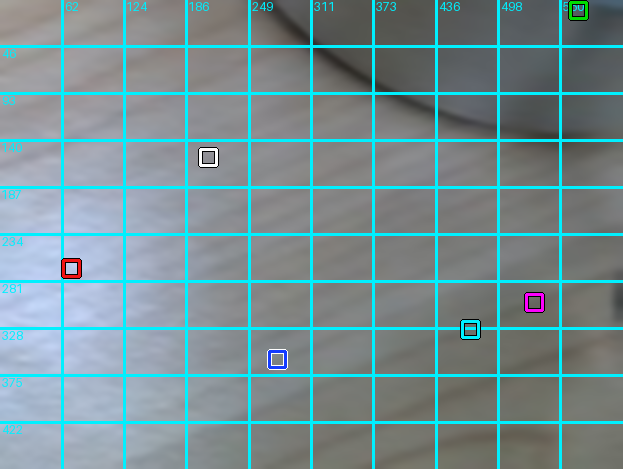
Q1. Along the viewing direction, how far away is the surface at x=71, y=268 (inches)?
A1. 4.1

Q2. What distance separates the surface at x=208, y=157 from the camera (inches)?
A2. 4.5

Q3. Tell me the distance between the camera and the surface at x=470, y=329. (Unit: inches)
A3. 4.4

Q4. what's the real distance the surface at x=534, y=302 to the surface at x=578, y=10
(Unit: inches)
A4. 1.4

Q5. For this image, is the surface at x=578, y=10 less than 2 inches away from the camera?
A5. Nope

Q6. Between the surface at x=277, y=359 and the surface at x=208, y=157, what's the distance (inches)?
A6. 1.0

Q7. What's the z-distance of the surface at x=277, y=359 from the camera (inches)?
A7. 4.2

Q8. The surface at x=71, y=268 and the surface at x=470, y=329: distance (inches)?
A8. 1.8

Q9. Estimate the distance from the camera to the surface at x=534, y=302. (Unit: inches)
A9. 4.5

